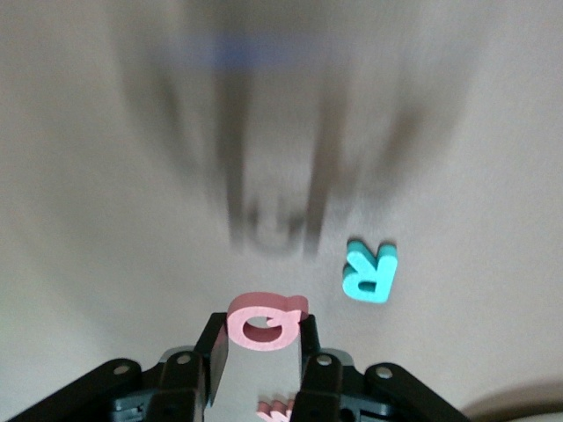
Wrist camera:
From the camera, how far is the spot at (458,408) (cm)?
24.4 cm, roughly.
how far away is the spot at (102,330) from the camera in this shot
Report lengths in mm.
Roughly 261 mm from the viewpoint.
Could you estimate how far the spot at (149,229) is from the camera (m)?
It's roughly 0.196 m from the lens.
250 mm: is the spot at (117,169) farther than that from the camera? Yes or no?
No
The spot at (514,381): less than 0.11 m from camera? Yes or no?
No
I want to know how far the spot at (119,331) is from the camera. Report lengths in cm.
Depth: 25.8 cm.
